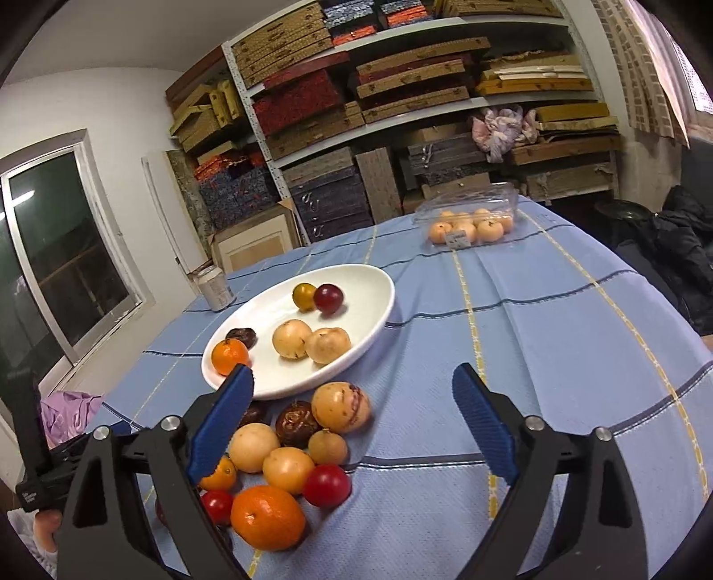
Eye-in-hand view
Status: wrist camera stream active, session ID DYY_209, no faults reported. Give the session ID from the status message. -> DYY_209
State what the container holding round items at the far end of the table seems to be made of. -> Clear plastic
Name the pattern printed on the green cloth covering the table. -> The cloth is blue, with dark and yellow lines.
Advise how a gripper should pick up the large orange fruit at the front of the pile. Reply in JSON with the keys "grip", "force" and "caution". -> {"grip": "close both fingers around opposite sides of the fruit", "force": "gentle", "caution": "avoid knocking the neighbouring fruit so they don't roll away"}
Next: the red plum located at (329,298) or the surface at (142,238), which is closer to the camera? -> The red plum located at (329,298).
